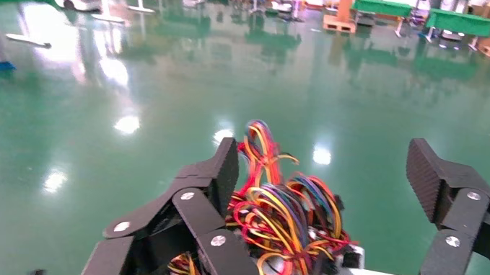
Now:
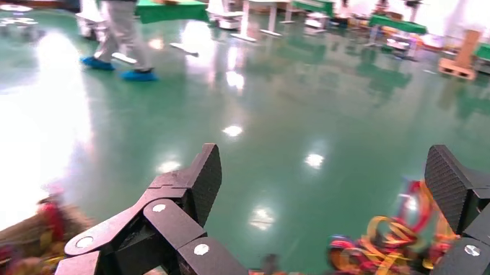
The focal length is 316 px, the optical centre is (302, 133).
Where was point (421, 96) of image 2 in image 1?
[311, 55]
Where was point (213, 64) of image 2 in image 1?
[78, 54]
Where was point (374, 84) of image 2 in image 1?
[267, 50]
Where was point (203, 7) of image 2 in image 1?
out of view
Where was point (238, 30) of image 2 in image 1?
[100, 10]
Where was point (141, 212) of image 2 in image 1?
on the gripper
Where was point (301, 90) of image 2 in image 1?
[188, 68]
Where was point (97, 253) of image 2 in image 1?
on the gripper
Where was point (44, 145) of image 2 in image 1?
out of view
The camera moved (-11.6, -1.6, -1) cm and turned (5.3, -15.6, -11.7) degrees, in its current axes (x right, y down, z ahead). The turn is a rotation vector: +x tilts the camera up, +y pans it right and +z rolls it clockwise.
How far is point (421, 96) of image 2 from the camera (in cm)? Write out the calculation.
Same point in image 1: (311, 55)
Lens distortion: small
Corrected for the turn = (311, 55) rotated by (-5.3, 15.6, 11.7) degrees = (412, 95)
Shift in x = 412 - 421 = -9 px, too small to triangulate
Estimated depth ≈ 374.9 cm
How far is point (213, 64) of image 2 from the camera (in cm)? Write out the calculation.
Same point in image 1: (78, 54)
Lens distortion: small
Corrected for the turn = (78, 54) rotated by (-5.3, 15.6, 11.7) degrees = (205, 63)
Shift in x = 205 - 213 = -8 px, too small to triangulate
Estimated depth ≈ 367.4 cm
